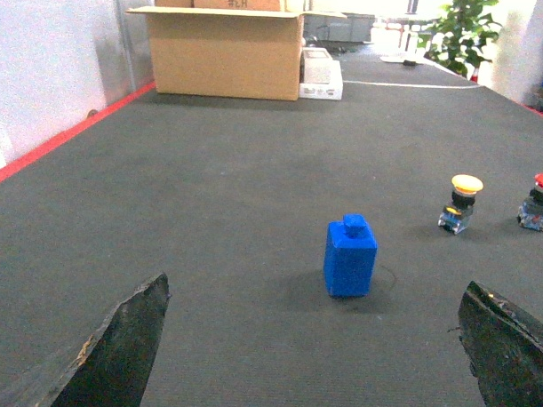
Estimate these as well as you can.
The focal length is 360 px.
the surface at (287, 99) distance from the surface at (54, 132) ... 64.4 cm
the surface at (110, 239) → the surface at (362, 109) length ... 83.7 cm
dist the surface at (166, 35) to the surface at (477, 248) ... 100.6 cm
depth at the surface at (166, 35) ... 107.7 cm
the surface at (287, 99) distance from lens ... 114.1 cm
farther item, the surface at (362, 109) vs the surface at (54, 132) ... the surface at (362, 109)
lens-to-surface at (110, 239) distance ... 49.2 cm
the surface at (334, 135) depth estimate ... 87.6 cm
